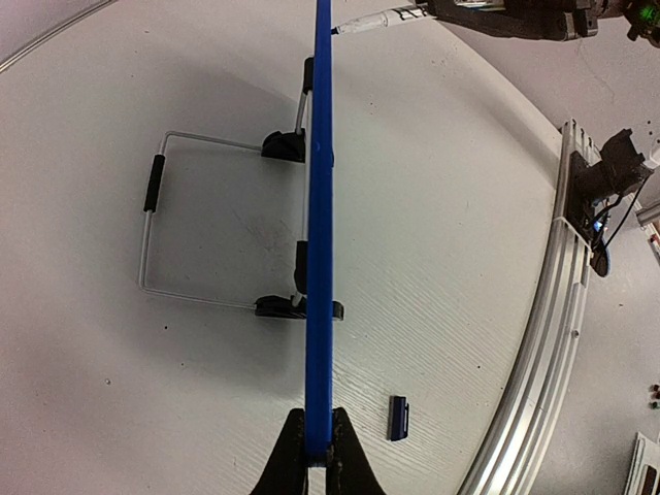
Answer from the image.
Estimate, in the real 3D scene, the distance from point (454, 13) to point (608, 401). A rough figure will do.
=> 22 inches
Distance of point (454, 13) from the lens? A rough figure will do.
=> 7 inches
please estimate depth for point (320, 196)
A rough figure will do.
=> 3 inches
How much farther than point (319, 190) is point (100, 359) from the camera? A rough figure will do.
=> 6 inches
What distance is there between point (158, 107) and point (319, 190)? A rough figure will do.
=> 13 inches
How far is point (158, 107) from where the picture was taken? A rough figure will do.
=> 13 inches
Depth check: is point (608, 401) in front of point (66, 35) from the camera's point of view?
=> No
